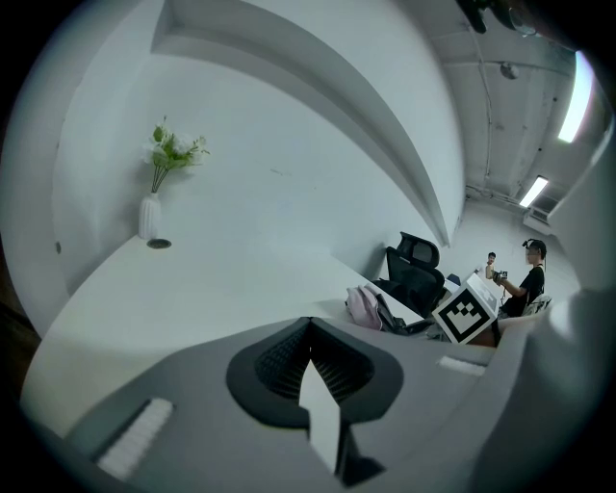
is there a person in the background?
yes, there's someone in dark clothes over on the right.

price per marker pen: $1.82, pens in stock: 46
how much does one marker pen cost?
one marker pen costs $1.82.

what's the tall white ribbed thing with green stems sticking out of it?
a flower vase

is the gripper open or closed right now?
the gripper looks closed, with its jaws meeting in the middle.

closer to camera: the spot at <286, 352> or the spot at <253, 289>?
the spot at <286, 352>

